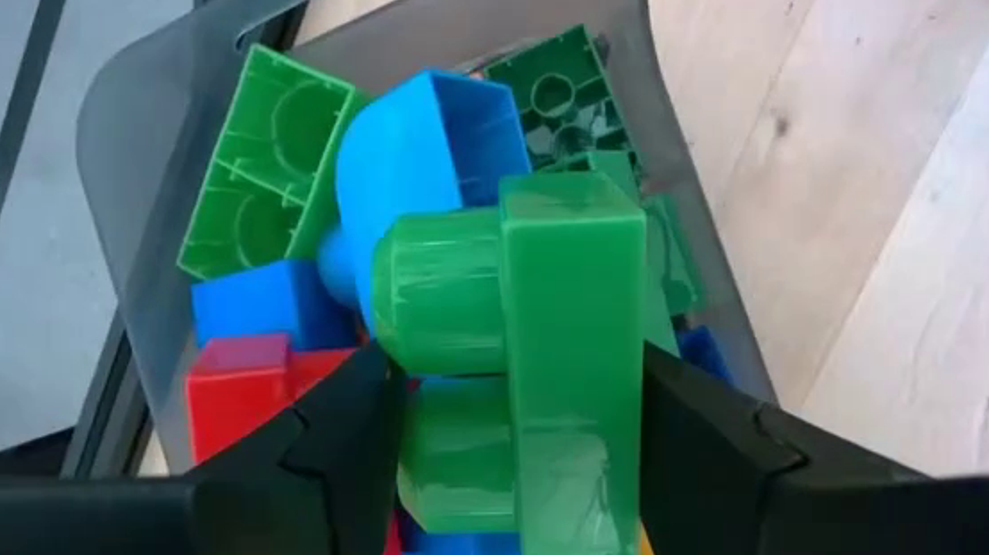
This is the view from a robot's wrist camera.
Question: Determine whether the blue block near (x=441, y=136) is within 2.1 cm of the end-effector fingertips. Yes or no?
Answer: no

Question: Hey, is the green block near (x=515, y=334) within 1.6 cm of your fingertips right now? Yes or no?
Answer: no

